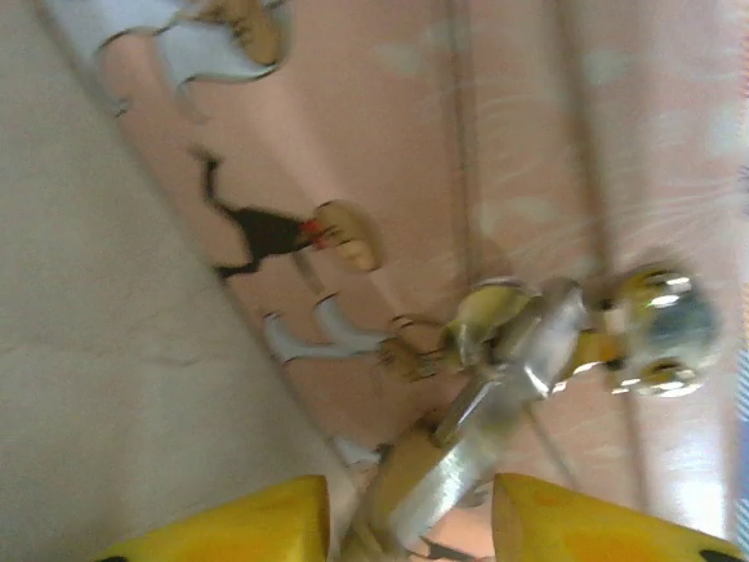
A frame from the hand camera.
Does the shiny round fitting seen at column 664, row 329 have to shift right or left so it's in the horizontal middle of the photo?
Left.
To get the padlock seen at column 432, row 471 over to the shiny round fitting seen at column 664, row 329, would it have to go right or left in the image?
Right.
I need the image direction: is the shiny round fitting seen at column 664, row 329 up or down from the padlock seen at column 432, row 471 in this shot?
Up.
